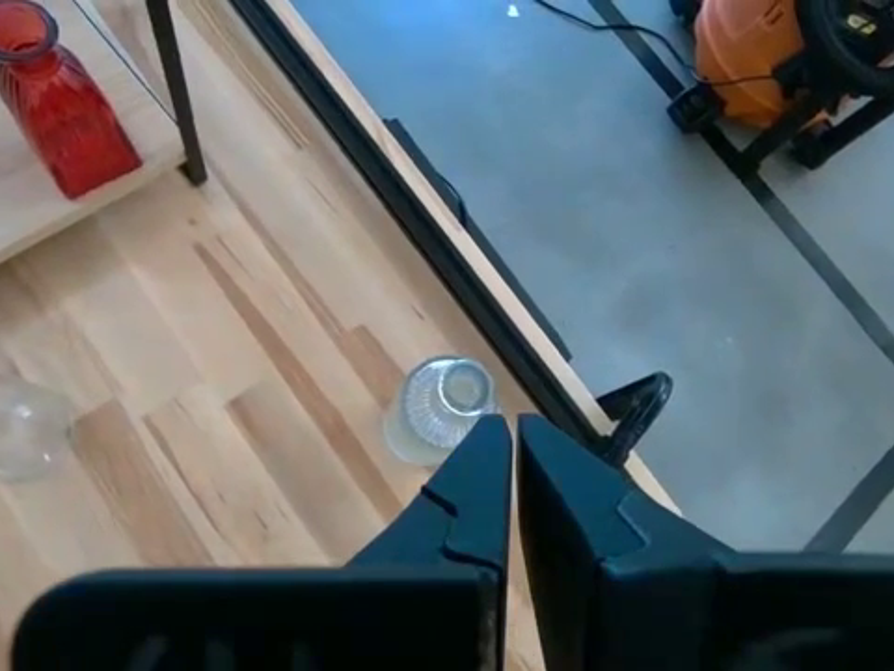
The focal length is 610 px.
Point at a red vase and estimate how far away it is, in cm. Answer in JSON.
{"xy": [53, 95], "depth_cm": 32.6}
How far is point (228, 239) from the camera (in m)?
0.45
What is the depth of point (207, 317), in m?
0.43
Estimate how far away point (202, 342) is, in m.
0.43
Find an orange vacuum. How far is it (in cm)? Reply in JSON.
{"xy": [792, 54], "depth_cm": 146.9}
